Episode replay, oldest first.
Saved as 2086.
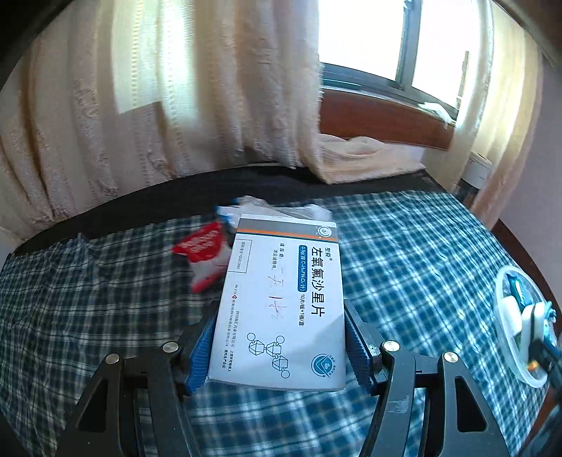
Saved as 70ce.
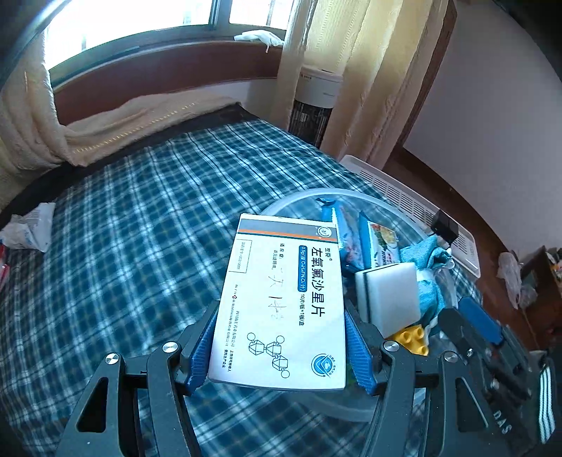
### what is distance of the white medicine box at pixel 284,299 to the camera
10.5cm

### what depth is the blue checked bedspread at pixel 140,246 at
18.5cm

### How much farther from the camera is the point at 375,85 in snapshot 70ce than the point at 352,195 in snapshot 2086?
26.7cm

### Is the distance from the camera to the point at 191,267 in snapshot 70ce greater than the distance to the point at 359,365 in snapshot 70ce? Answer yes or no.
Yes

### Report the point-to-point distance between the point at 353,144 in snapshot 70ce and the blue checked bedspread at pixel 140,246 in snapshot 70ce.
96.7cm

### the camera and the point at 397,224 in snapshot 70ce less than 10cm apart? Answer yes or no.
No

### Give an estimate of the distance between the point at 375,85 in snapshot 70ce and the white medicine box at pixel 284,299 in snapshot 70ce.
91.9cm

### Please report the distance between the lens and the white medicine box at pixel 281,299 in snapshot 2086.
10.5cm

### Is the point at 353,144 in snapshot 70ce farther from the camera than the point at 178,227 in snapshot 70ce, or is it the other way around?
The point at 353,144 in snapshot 70ce

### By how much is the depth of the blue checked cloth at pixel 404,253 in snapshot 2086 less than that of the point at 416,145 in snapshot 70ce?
164.8cm

